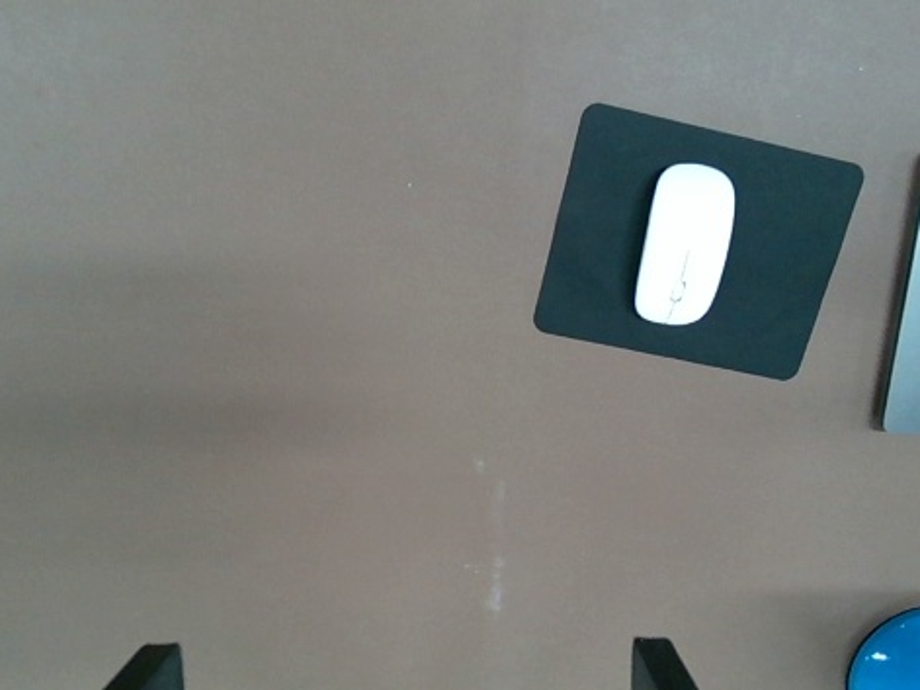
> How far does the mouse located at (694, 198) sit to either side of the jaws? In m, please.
right: 0.170
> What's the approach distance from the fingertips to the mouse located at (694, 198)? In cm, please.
36.6
